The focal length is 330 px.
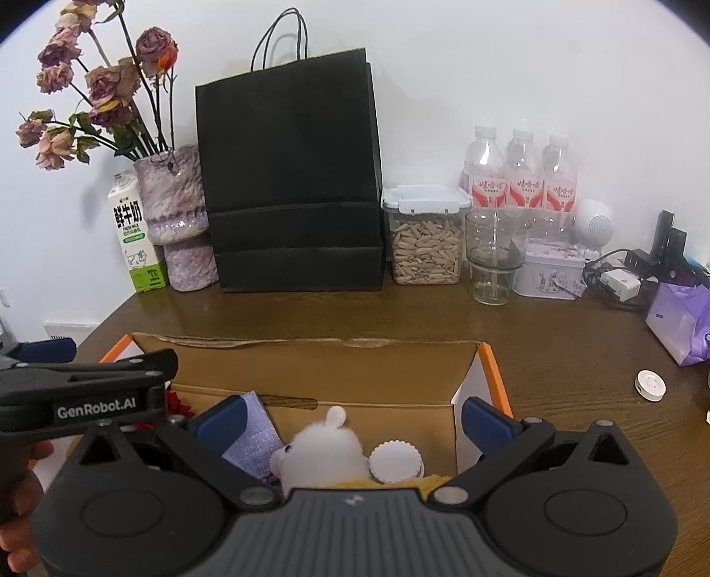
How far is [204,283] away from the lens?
1.721ft

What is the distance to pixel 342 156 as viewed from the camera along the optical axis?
0.378 metres

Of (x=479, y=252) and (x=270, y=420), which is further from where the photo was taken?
(x=479, y=252)

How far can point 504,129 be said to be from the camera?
16.48 inches

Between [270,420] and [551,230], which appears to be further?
[551,230]

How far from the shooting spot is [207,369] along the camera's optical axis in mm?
287

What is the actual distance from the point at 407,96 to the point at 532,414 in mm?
462

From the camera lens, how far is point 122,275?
66.8 cm

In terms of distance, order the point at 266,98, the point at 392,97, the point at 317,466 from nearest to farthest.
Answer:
the point at 317,466
the point at 266,98
the point at 392,97

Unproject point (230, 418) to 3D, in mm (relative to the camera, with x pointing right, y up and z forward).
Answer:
(-46, -36, 110)

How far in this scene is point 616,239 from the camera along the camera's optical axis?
0.472 metres

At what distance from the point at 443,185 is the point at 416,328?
0.840ft

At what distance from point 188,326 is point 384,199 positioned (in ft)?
1.069

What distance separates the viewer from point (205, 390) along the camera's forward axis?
11.91 inches

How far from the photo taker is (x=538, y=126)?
15.85 inches

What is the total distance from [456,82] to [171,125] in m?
0.454

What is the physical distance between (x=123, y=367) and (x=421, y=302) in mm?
374

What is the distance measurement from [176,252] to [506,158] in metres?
0.549

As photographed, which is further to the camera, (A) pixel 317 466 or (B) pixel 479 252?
(B) pixel 479 252

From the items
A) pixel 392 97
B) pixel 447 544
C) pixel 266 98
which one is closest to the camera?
pixel 447 544

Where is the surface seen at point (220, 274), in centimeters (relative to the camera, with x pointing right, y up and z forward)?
(-21.6, 7.2, 49.1)

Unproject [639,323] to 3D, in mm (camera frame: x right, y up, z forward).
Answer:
(406, -5, 343)

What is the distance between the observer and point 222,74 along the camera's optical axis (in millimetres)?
411
